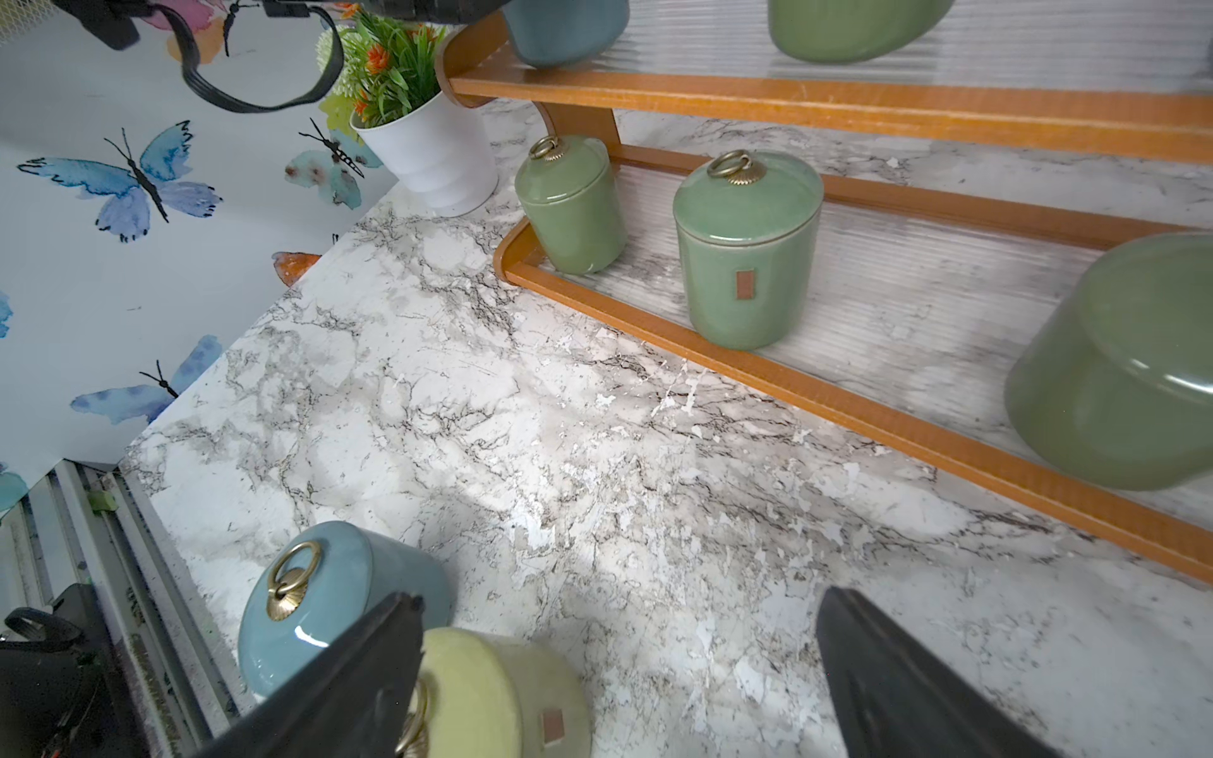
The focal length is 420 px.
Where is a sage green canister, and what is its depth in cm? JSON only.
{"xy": [1109, 383], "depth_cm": 15.9}
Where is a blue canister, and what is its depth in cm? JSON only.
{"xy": [338, 566], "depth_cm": 20.9}
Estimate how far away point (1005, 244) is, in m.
0.28
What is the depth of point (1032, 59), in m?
0.15
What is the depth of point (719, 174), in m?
0.23
